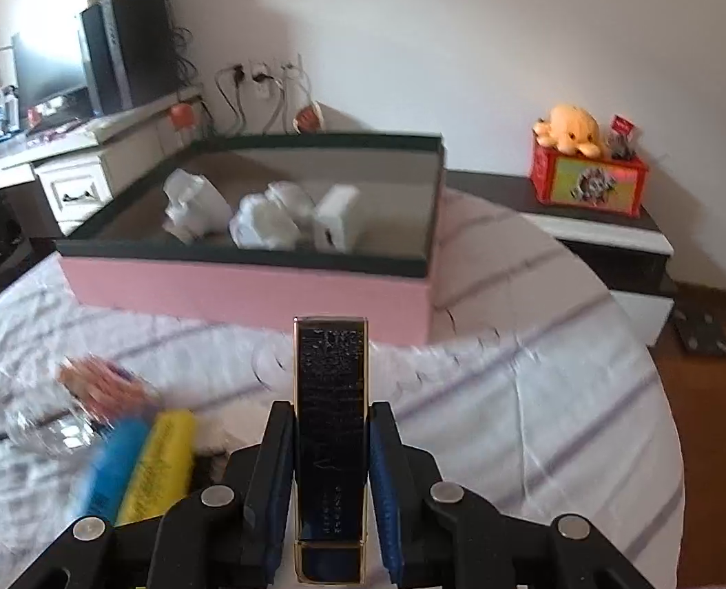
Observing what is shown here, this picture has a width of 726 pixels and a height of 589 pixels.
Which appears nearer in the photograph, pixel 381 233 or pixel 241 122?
pixel 381 233

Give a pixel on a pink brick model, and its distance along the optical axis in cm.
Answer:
(102, 378), 17.4 cm

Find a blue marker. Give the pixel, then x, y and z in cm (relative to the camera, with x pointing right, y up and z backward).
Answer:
(107, 471), at (-11.0, -7.7, -14.9)

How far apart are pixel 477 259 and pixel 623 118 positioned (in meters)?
1.161

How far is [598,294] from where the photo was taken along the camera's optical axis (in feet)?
0.889

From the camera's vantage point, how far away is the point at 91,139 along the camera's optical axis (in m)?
0.861

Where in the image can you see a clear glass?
(45, 431)

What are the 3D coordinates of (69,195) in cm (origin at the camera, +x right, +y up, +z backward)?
(-82.2, 29.1, -97.3)

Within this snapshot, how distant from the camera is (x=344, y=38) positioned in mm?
1119

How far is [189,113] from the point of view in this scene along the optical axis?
1.065 metres

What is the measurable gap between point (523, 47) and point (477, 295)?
1.119 meters

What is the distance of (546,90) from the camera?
108.7 centimetres

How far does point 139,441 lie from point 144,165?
1.125m

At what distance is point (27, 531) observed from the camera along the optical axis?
0.450ft

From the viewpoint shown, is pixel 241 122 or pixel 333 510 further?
pixel 241 122

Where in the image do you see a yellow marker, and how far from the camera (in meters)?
[157, 457], 0.155 meters

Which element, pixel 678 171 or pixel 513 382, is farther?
pixel 678 171

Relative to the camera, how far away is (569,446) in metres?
0.179

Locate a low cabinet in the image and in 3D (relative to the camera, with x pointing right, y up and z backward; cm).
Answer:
[597,237], at (59.4, 14.8, -95.1)

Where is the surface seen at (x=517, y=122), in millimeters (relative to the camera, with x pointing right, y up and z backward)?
(481, 525, -1169)

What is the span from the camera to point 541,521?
0.151 meters

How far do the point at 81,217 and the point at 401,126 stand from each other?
1.007 m
